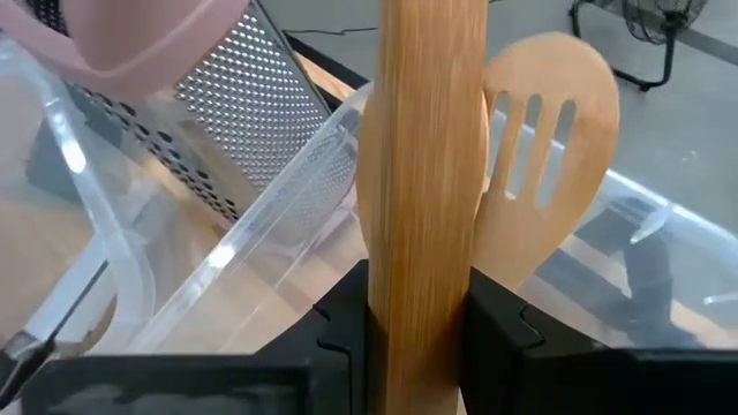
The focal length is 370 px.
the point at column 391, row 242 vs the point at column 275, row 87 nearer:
The point at column 391, row 242
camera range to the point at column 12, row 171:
383 mm
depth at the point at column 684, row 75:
1270 mm
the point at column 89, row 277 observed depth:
273 mm
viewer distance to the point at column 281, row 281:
307 mm
